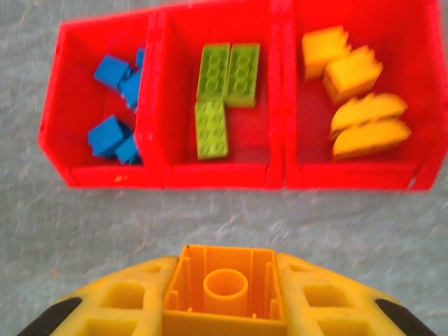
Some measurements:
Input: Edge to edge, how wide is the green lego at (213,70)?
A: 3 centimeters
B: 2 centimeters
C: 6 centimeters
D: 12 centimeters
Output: A
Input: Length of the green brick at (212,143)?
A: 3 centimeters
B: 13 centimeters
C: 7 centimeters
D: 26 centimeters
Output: C
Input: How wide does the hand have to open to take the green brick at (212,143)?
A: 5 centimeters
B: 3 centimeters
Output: B
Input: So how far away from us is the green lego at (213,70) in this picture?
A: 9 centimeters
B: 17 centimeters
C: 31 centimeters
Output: C
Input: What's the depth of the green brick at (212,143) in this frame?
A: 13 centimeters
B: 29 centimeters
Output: B
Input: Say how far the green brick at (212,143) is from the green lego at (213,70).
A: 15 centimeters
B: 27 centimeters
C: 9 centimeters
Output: C
